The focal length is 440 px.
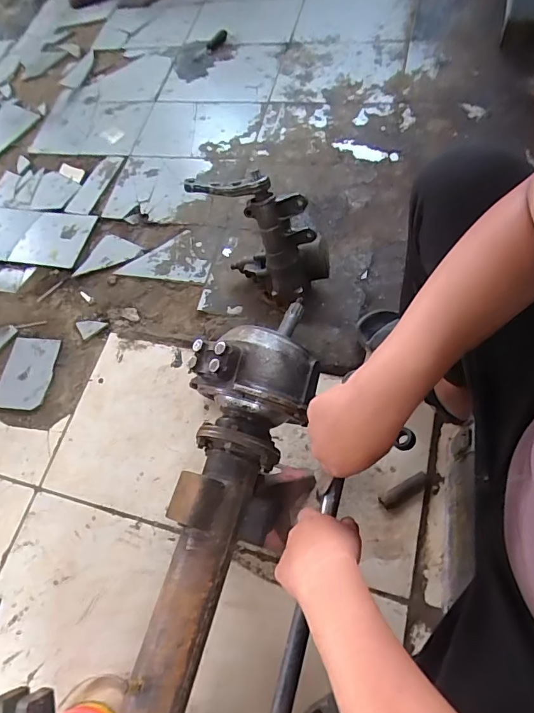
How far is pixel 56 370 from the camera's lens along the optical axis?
42.82 inches

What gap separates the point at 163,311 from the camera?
44.12 inches

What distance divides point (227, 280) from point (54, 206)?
610 mm

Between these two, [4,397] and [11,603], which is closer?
[11,603]

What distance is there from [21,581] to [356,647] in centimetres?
81.1

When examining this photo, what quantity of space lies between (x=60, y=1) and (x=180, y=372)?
5.177 ft

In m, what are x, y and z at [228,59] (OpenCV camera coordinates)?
(-0.112, -0.866, 1.285)

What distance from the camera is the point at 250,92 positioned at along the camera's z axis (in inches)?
50.28

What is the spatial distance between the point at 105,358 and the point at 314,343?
51.2cm

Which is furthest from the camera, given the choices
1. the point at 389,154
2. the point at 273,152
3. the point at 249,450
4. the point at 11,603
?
the point at 273,152

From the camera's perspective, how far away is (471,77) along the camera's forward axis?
1037mm

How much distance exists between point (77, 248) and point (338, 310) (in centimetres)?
73.6

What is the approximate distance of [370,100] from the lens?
1112mm

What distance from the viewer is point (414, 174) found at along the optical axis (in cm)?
109.8

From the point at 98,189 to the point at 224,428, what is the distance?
102.6 cm

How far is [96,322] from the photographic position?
1127 mm

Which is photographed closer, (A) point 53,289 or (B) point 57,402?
(B) point 57,402

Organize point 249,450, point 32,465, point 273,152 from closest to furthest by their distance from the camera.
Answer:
point 249,450, point 32,465, point 273,152

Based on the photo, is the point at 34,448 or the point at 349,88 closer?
the point at 34,448

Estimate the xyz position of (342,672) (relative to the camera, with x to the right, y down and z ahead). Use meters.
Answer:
(0.060, 0.249, 0.347)

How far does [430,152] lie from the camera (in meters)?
1.09

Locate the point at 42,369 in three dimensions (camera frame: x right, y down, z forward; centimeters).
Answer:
(-55.1, 3.3, 108.0)

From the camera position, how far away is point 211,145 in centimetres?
129.3
